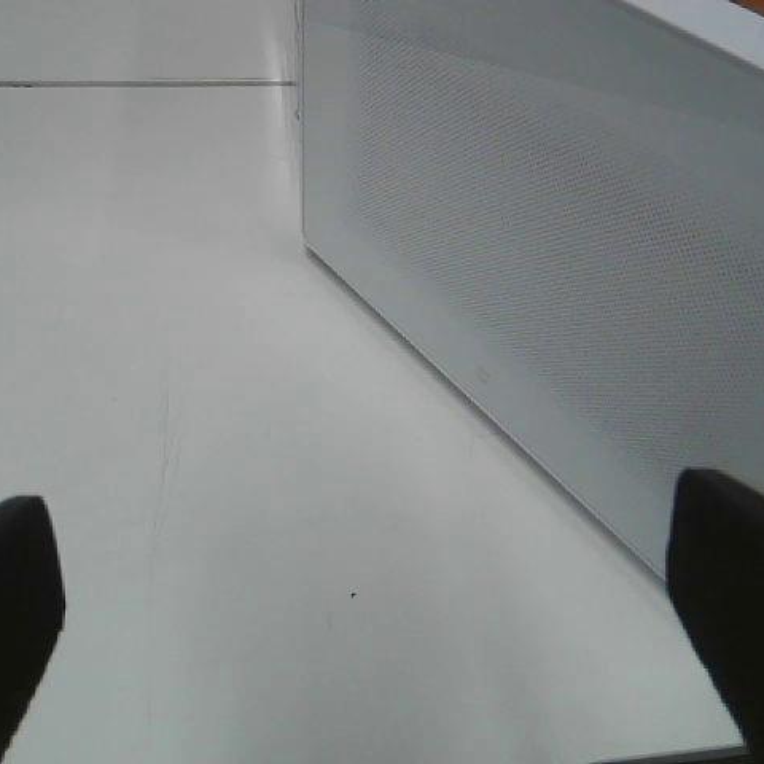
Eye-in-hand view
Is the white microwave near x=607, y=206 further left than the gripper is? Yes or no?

no

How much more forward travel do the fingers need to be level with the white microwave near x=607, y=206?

21.1 cm

